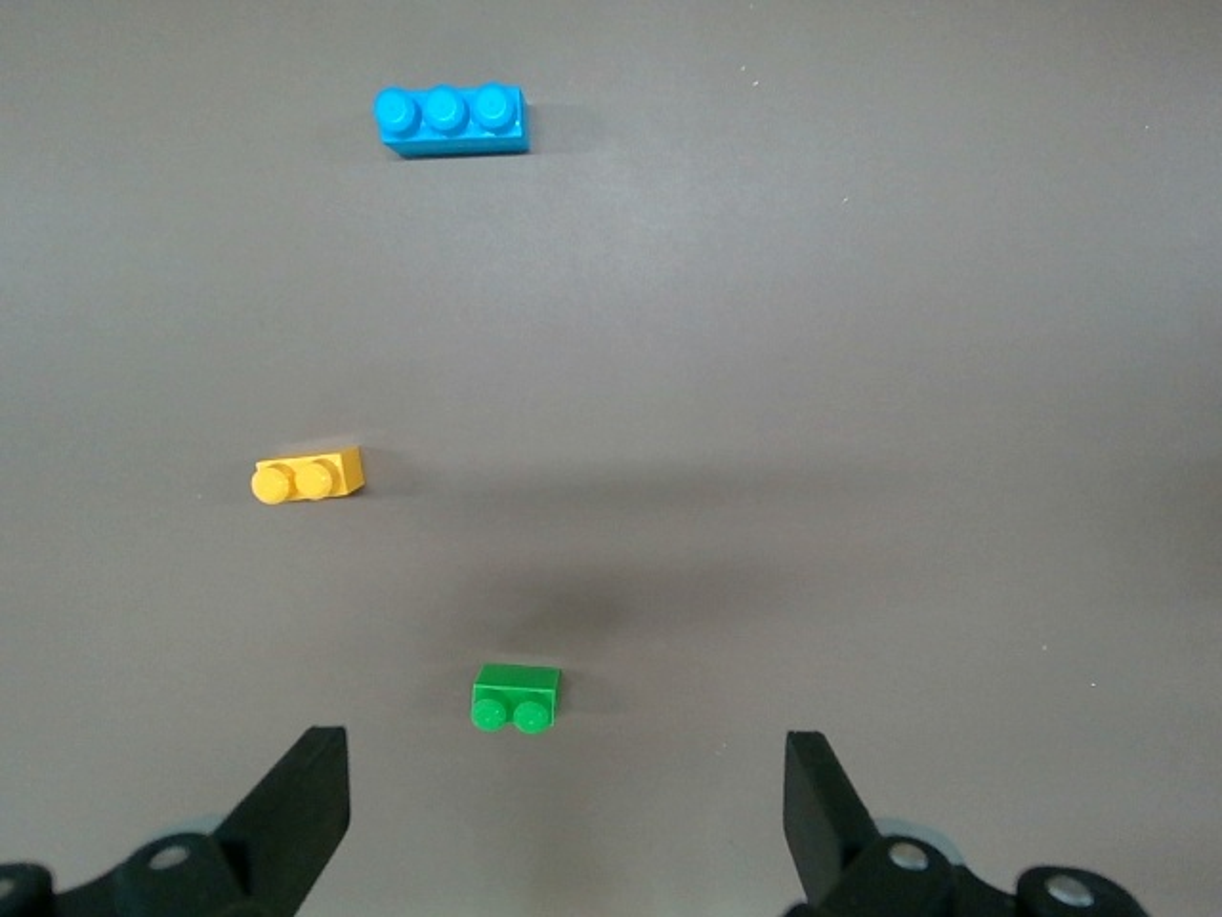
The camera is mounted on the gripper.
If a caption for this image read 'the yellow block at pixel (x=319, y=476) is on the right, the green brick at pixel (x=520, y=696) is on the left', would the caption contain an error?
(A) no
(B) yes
(B) yes

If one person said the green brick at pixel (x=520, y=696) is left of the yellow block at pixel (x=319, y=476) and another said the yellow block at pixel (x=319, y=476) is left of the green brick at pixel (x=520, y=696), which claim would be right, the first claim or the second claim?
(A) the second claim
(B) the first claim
(A) the second claim

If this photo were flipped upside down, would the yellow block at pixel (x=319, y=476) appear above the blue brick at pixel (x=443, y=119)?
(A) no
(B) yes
(B) yes

